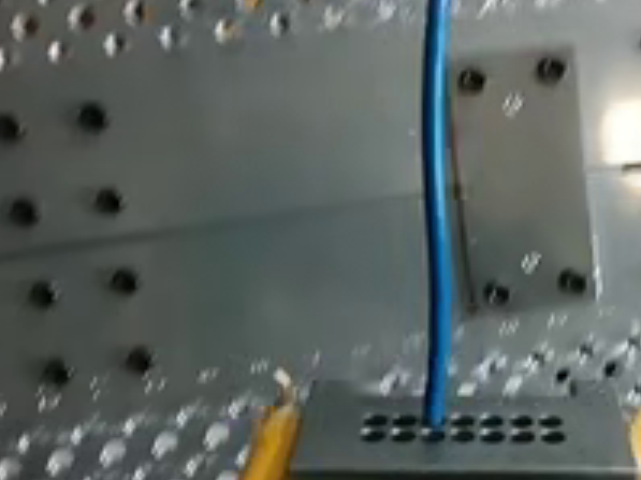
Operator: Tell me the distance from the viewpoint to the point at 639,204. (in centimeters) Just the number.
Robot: 37.0
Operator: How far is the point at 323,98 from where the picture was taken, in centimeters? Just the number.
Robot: 37.0
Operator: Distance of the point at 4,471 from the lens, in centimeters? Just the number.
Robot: 39.0
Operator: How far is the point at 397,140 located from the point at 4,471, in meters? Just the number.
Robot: 0.198
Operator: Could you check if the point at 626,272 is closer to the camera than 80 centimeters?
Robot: yep
